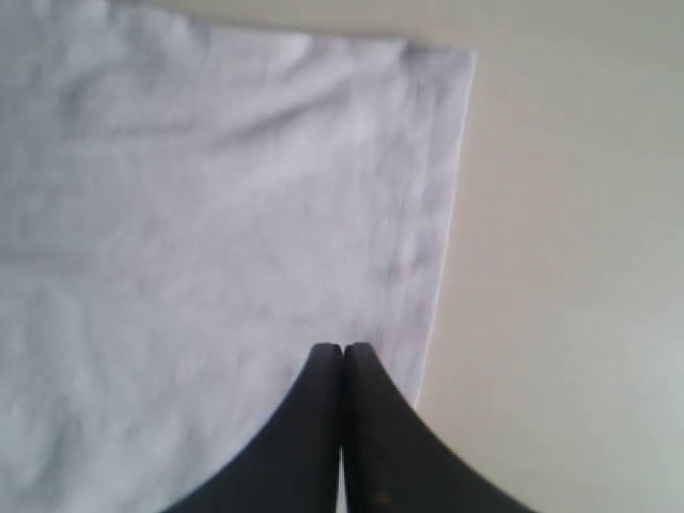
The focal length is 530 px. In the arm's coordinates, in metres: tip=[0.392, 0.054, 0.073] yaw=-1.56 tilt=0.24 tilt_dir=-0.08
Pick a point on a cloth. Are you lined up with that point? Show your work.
Cloth: pixel (227, 198)
Where the gripper would land: (330, 288)
Gap right in the image ≈ -0.041 m
Gap up in the image ≈ 0.035 m
Image right, in the arm's axes = (cos(yaw), sin(yaw)) = (cos(-1.56), sin(-1.56)) = (0.011, -1.000)
Image up, in the arm's axes = (-sin(yaw), cos(yaw)) = (1.000, 0.011)
Move = gap right · image right + gap up · image up = -0.041 · (0.011, -1.000) + 0.035 · (1.000, 0.011) = (0.035, 0.041) m
Target = tip + move = (0.392, 0.054) + (0.035, 0.041) = (0.427, 0.095) m
Distance to move = √(0.035² + 0.041²) = 0.054 m
Lined up (within 0.02 m)? 0.054 ≥ 0.02, so no
